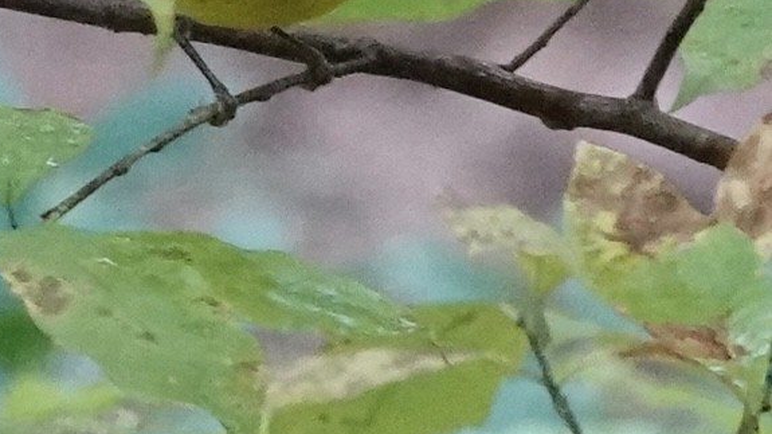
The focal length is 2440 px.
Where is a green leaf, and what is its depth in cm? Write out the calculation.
Location: (181, 309)
Endpoints: (4, 277), (411, 329)
Span in pixels = sqrt((411 - 4)^2 + (329 - 277)^2) = 410 px
Physical span ≈ 8.6 cm
Distance = focal length * physical span / span in pixels = 2440 * 8.6 / 410 = 51.2 cm
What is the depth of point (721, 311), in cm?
47.7
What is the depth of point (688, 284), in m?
0.478
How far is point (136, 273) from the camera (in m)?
0.515
